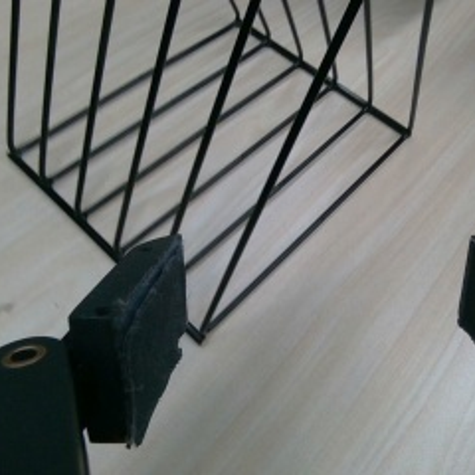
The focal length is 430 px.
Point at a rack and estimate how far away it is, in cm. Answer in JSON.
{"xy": [181, 157], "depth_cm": 26.5}
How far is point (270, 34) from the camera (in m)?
0.319
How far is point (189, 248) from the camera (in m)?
0.235
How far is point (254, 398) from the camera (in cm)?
20.1
